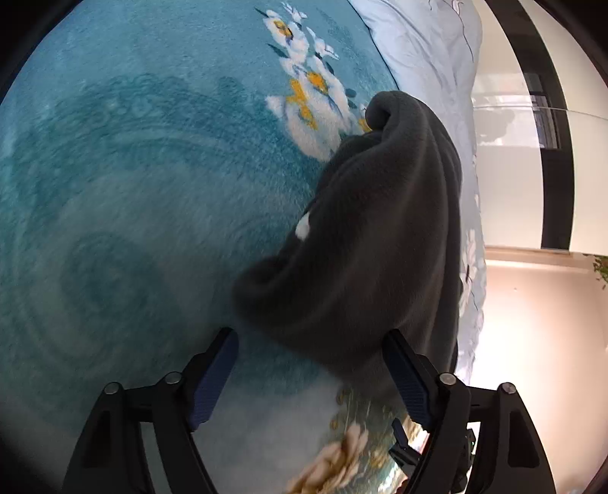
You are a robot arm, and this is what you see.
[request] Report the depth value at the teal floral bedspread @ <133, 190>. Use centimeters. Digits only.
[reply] 7.9
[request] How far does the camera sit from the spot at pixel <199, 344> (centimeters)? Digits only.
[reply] 10.3
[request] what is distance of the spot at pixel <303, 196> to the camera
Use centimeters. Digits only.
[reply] 14.6
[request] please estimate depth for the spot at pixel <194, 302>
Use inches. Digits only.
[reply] 4.0
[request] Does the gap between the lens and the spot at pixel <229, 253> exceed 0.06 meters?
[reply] yes
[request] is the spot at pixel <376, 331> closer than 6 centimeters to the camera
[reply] no
